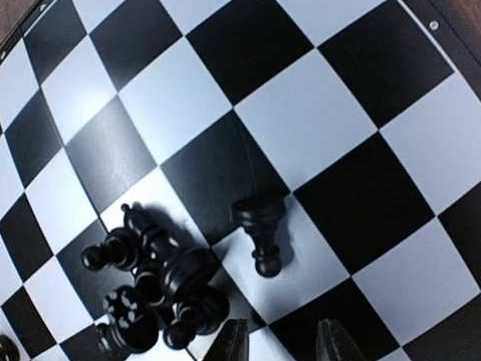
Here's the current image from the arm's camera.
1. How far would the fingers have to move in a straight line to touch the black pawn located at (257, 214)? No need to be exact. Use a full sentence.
From the fingertips, the distance to the black pawn located at (257, 214) comes to 4 cm.
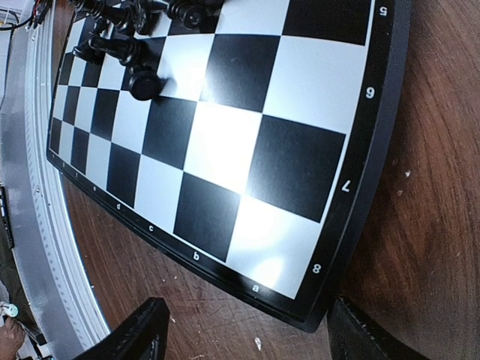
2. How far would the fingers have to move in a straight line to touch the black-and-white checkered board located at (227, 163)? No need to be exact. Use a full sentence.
From the fingertips, the distance to the black-and-white checkered board located at (227, 163) comes to 6 cm.
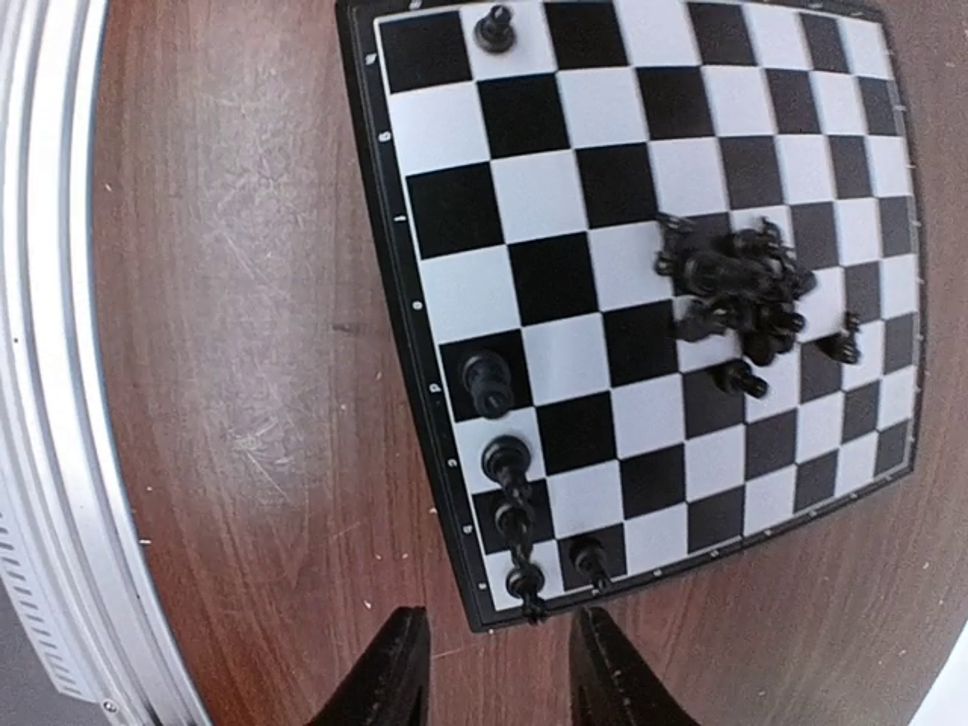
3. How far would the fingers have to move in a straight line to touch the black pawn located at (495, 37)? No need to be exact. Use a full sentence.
From the fingertips, the distance to the black pawn located at (495, 37) comes to 19 cm.
